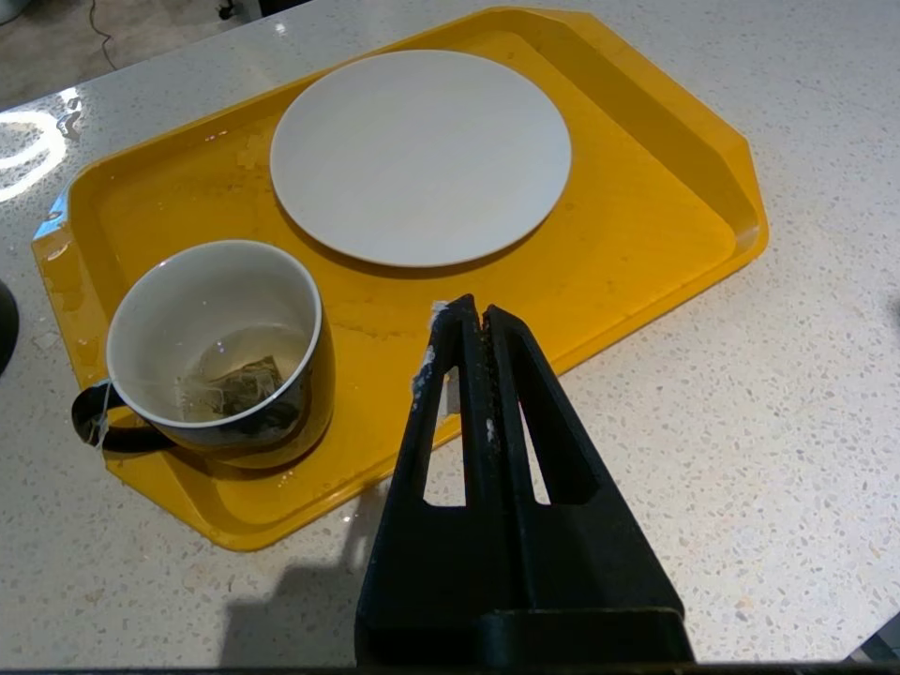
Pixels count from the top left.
Which direction, right or left, would you tug the mug to get it farther from the middle of the image?

Left.

To slide the mug away from the centre of the photo, which side of it should you push on, right or left?

Right.

